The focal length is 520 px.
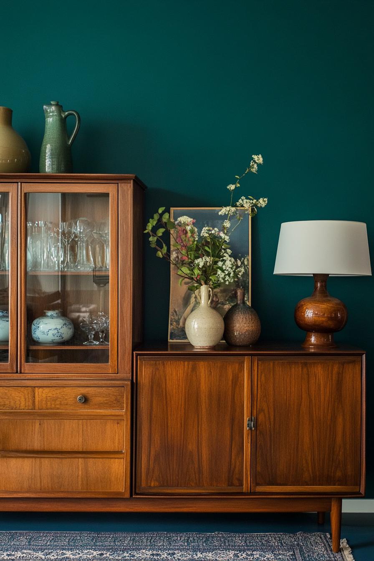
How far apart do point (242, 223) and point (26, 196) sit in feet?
3.63

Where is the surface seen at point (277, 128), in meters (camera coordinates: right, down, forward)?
(0.49, -0.82, 2.80)

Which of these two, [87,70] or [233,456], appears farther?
[87,70]

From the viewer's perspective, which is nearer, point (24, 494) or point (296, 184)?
point (24, 494)

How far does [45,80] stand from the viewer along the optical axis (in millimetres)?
2805

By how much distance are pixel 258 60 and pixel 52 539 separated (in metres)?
2.63

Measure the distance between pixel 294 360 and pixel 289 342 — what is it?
35cm

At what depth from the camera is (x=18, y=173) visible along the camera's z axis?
241 cm

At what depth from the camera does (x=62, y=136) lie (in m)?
2.58

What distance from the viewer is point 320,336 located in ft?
8.12

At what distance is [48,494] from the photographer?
2.34 metres

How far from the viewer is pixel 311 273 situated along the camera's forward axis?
2.43 meters

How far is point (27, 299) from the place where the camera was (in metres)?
2.38

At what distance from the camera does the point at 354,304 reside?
2787 millimetres

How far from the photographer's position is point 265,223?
2.79m

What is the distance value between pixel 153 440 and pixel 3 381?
733 millimetres

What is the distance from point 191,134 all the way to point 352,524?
2.18m

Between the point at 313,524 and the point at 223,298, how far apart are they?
3.95ft

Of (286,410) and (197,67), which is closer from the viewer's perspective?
(286,410)

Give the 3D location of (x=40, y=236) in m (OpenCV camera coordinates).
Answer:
(-0.68, -0.21, 2.41)

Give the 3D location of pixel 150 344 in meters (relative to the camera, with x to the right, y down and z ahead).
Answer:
(-0.18, 0.32, 2.64)
